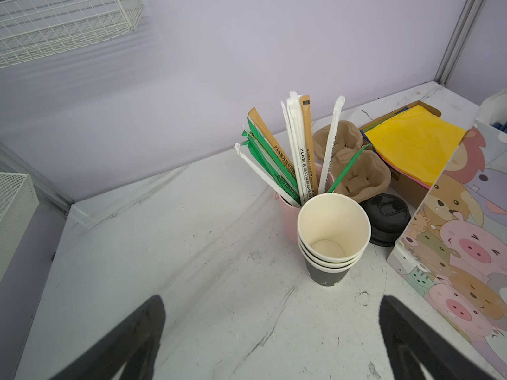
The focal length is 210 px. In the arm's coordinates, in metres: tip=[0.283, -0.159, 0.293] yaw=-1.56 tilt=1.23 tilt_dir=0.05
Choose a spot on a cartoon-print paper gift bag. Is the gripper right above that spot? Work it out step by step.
Cartoon-print paper gift bag: at (490, 246)
Where the gripper would land: (299, 371)
Gap right in the picture ~ 0.191 m
Gap up in the picture ~ 0.071 m
Picture right, in the arm's axes = (cos(yaw), sin(yaw)) = (cos(-1.56), sin(-1.56)) = (0.011, -1.000)
Picture up, in the arm's axes = (-sin(yaw), cos(yaw)) = (1.000, 0.011)
Move = gap right * picture right + gap up * picture up = 0.191 * (0.011, -1.000) + 0.071 * (1.000, 0.011) = (0.073, -0.190) m
New position = tip + move = (0.283, -0.159) + (0.073, -0.190) = (0.356, -0.349) m
Distance to move = sqrt(0.073**2 + (-0.190)**2) = 0.204 m
Lined up (within 0.02 m)? 0.204 >= 0.02, so no
